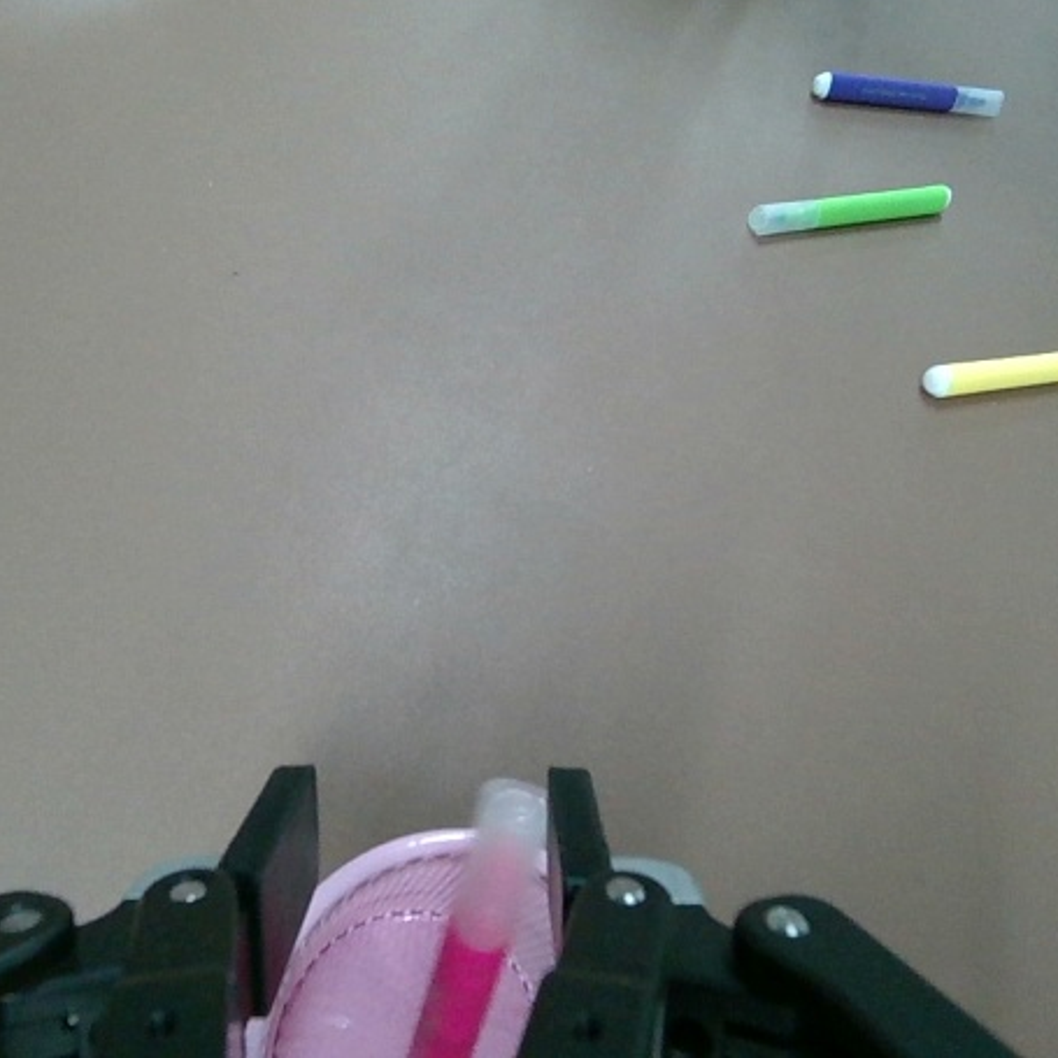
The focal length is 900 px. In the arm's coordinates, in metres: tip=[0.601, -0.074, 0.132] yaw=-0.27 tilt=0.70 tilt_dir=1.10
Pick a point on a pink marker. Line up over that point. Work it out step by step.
Pink marker: at (508, 849)
Going straight down, the gripper lands at: (407, 904)
Gap right in the picture ≈ 0.020 m
Gap up in the picture ≈ 0.008 m
Picture right, in the arm's axes = (cos(yaw), sin(yaw)) = (cos(-0.27), sin(-0.27)) = (0.964, -0.267)
Picture up, in the arm's axes = (-sin(yaw), cos(yaw)) = (0.267, 0.964)
Move = gap right × picture right + gap up × picture up = 0.020 × (0.964, -0.267) + 0.008 × (0.267, 0.964) = (0.021, 0.002) m
Goal = tip + move = (0.601, -0.074) + (0.021, 0.002) = (0.622, -0.072) m
Distance to move = √(0.021² + 0.002²) = 0.021 m
Already lined up (within 0.02 m)? 0.021 ≥ 0.02, so no
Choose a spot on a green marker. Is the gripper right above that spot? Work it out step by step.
Green marker: at (775, 219)
Going straight down, the gripper lands at: (407, 904)
Gap right in the picture ≈ 0.188 m
Gap up in the picture ≈ 0.353 m
Picture right, in the arm's axes = (cos(yaw), sin(yaw)) = (cos(-0.27), sin(-0.27)) = (0.964, -0.267)
Picture up, in the arm's axes = (-sin(yaw), cos(yaw)) = (0.267, 0.964)
Move = gap right × picture right + gap up × picture up = 0.188 × (0.964, -0.267) + 0.353 × (0.267, 0.964) = (0.275, 0.290) m
Goal = tip + move = (0.601, -0.074) + (0.275, 0.290) = (0.876, 0.216) m
Distance to move = √(0.275² + 0.290²) = 0.400 m
Lined up (within 0.02 m)? 0.400 ≥ 0.02, so no
